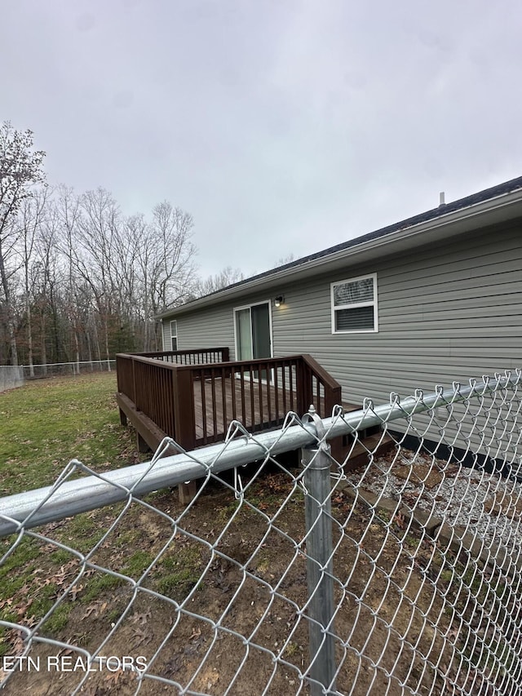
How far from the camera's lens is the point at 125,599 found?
2395 millimetres

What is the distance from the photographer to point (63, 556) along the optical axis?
116 inches

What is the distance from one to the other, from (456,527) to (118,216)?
26.6 m

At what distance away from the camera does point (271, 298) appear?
7.83 meters

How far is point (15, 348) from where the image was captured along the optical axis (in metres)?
18.8

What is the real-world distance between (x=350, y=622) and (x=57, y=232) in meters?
25.9

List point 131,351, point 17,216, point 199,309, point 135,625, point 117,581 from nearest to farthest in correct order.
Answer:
point 135,625 → point 117,581 → point 199,309 → point 17,216 → point 131,351

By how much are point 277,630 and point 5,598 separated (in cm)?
216

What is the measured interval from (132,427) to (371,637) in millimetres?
5717

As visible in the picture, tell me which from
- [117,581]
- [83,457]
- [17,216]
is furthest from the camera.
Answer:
[17,216]

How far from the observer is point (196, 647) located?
1998 millimetres

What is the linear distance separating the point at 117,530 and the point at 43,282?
2263 centimetres

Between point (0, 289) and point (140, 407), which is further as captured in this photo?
point (0, 289)

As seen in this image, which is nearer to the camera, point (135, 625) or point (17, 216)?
point (135, 625)

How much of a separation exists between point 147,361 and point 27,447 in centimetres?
332

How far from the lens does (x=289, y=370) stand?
14.5 ft

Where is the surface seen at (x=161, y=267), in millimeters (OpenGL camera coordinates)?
(-7857, 6350, -24438)

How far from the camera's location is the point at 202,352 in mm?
8016

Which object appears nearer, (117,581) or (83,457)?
(117,581)

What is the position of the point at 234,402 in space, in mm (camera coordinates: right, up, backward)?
(-322, -664, -3777)

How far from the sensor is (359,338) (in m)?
5.81

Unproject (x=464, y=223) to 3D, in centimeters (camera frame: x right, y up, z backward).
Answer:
(251, 154, -383)

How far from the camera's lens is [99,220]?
22828 millimetres
